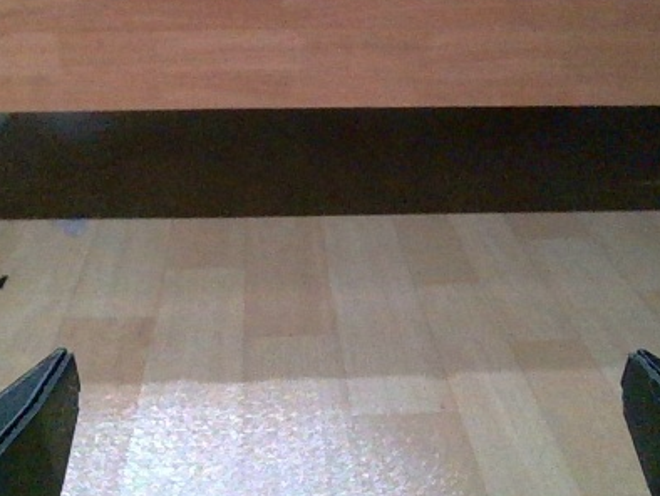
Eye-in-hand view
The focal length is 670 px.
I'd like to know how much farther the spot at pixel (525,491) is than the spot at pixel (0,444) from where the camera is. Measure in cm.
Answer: From the camera, the spot at pixel (525,491) is more distant than the spot at pixel (0,444) by 65.7 cm.
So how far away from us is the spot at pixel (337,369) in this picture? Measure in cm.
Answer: The scene depth at the spot at pixel (337,369) is 90.0 cm.
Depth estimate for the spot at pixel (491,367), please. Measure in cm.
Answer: Looking through the camera, the spot at pixel (491,367) is about 90.8 cm away.
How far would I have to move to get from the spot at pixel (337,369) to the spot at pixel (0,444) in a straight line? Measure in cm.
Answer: The distance from the spot at pixel (337,369) to the spot at pixel (0,444) is 83.5 cm.
